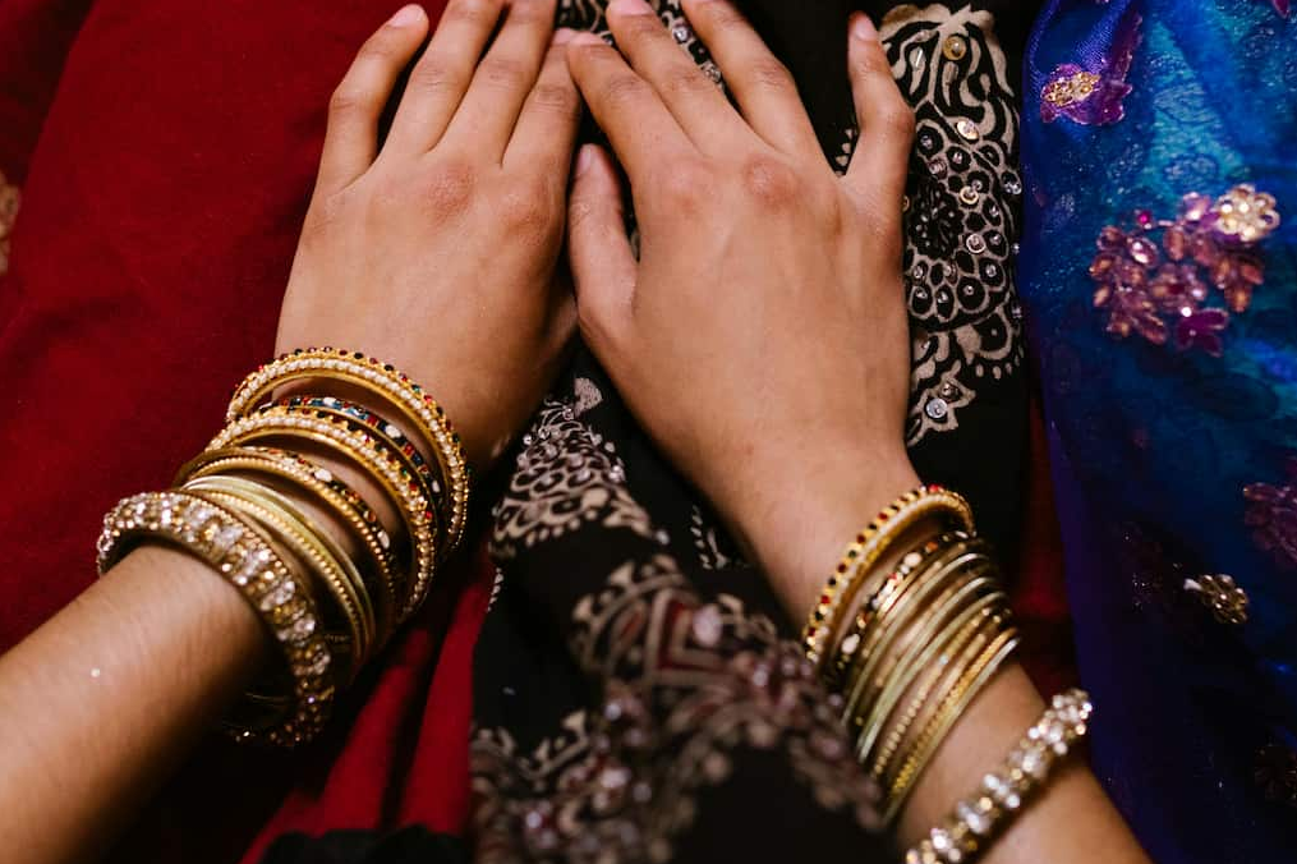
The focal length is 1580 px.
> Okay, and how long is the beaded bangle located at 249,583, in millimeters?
72
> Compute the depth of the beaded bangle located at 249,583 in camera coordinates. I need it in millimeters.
407
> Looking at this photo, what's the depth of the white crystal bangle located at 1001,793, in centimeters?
39.2
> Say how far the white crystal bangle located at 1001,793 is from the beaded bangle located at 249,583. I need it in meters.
0.196
